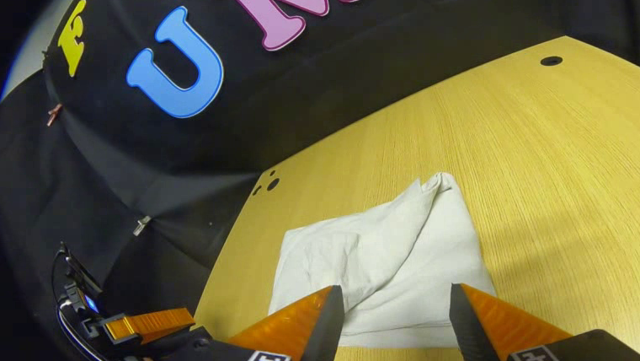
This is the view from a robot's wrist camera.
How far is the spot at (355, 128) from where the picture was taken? The depth is 0.784 m.
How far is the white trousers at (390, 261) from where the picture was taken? The depth is 0.293 m.
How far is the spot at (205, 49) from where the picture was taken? The depth is 0.598 m.
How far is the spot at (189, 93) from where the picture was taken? The depth is 0.703 m.
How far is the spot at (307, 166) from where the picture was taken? The depth is 0.818 m.
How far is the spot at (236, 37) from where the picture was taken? The depth is 0.582 m.
